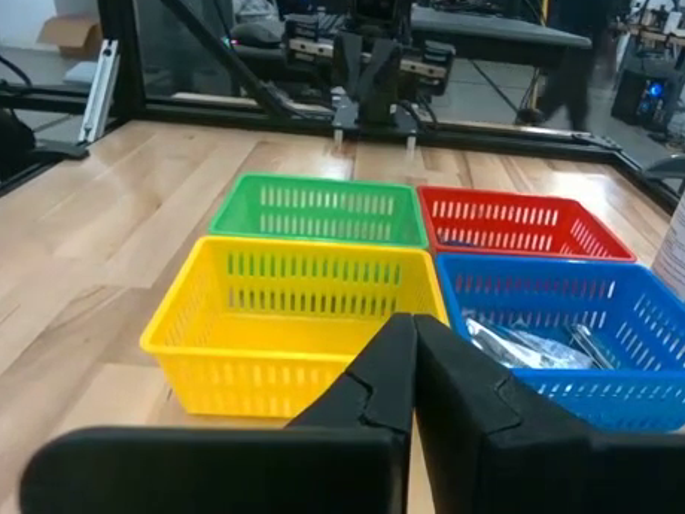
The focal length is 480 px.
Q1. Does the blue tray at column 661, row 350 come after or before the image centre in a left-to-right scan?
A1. After

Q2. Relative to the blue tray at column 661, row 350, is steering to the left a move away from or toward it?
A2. Away from

